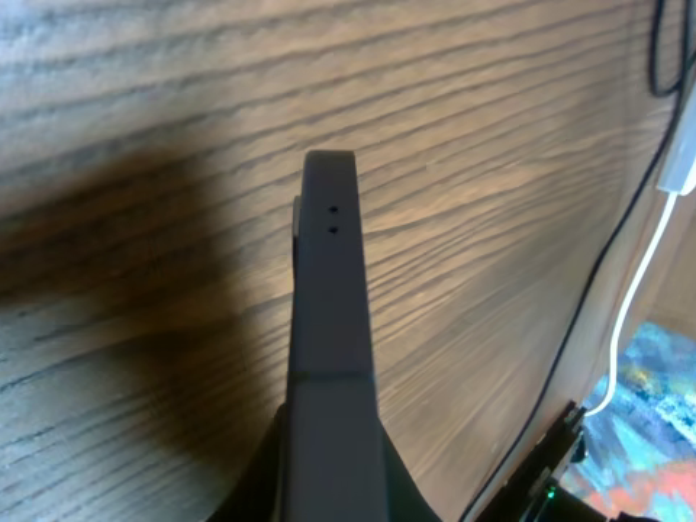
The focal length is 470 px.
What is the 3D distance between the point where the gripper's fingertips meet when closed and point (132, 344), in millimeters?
48

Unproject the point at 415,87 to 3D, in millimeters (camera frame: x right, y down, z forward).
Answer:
(20, -52, 143)

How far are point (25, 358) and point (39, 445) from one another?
2.2cm

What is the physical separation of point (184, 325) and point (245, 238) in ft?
0.084

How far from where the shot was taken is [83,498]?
109mm

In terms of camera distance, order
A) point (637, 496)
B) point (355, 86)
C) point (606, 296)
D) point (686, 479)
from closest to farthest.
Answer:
point (355, 86) < point (606, 296) < point (686, 479) < point (637, 496)

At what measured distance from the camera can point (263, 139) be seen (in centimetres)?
10.9

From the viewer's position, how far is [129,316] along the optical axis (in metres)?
0.100

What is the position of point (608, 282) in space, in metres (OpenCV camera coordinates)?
(0.260, 0.021, 0.477)

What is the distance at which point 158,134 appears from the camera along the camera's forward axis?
3.58 inches

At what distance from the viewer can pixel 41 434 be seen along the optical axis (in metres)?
0.095

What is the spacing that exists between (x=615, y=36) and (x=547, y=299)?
17.0cm

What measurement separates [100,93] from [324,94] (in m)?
0.054

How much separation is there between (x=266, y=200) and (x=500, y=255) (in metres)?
0.159

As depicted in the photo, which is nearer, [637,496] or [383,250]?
[383,250]

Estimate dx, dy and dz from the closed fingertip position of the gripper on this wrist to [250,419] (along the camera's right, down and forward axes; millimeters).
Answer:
(-27, 15, 49)

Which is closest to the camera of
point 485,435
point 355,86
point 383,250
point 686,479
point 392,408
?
point 355,86

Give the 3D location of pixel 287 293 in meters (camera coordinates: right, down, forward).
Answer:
(-0.017, 0.009, 0.135)

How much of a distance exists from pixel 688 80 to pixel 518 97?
11.97 inches

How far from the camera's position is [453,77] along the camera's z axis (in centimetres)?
15.5

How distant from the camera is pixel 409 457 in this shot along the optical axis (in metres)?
0.256

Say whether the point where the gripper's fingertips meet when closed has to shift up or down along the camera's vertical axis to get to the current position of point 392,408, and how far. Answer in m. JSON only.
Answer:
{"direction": "down", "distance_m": 0.034}

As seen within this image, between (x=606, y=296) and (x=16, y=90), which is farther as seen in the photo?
(x=606, y=296)

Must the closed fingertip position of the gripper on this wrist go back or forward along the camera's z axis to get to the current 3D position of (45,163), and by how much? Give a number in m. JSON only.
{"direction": "back", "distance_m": 0.017}

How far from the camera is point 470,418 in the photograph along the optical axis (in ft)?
1.018

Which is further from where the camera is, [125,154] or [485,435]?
[485,435]

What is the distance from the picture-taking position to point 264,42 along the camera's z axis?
0.101 metres
